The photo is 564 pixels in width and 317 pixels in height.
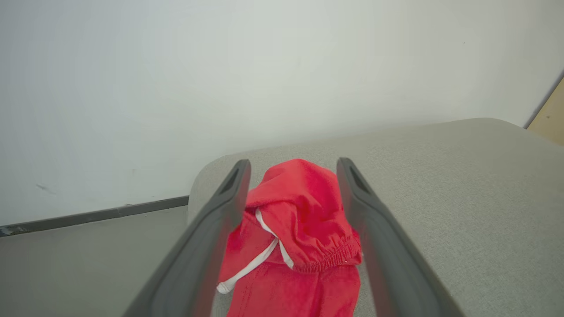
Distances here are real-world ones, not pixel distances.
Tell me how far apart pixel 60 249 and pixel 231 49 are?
2.864 ft

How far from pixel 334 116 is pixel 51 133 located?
2.694 feet

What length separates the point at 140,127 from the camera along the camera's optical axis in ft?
2.020

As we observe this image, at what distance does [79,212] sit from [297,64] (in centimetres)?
89.6

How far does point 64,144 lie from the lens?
1.949 feet

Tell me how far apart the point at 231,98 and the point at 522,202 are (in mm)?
689

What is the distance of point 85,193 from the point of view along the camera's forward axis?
0.713 metres

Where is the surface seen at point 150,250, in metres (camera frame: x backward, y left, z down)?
(-0.722, 0.446, 0.250)

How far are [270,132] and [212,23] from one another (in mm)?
328

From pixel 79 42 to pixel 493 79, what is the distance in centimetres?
126.0

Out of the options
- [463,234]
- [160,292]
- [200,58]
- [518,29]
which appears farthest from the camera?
[518,29]

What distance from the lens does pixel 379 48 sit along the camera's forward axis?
612mm

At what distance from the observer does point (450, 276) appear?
0.970 feet

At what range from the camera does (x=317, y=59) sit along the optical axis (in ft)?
1.951

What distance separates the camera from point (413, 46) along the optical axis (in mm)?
630

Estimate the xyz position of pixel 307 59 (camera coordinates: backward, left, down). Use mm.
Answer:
(-589, -65, -315)

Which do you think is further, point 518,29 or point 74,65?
point 518,29

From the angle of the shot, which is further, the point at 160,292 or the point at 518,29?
the point at 518,29

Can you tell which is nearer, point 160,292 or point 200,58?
point 160,292

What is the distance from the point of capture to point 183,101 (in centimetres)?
59.3

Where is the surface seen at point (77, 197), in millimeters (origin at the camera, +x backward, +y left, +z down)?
(-715, 695, 71)

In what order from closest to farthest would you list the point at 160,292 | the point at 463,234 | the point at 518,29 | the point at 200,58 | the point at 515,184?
1. the point at 160,292
2. the point at 463,234
3. the point at 515,184
4. the point at 200,58
5. the point at 518,29

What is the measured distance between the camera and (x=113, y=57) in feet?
1.616
